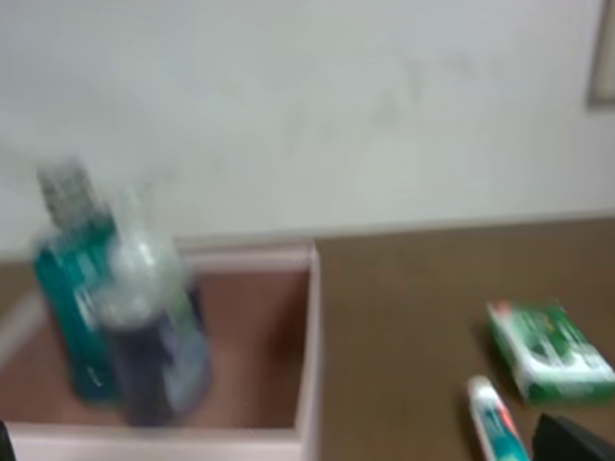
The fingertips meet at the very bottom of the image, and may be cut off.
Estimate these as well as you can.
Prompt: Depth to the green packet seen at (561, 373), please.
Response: 0.333 meters

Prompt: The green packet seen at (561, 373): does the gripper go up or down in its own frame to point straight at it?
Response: down

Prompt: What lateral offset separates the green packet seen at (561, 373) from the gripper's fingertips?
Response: right by 0.196 meters

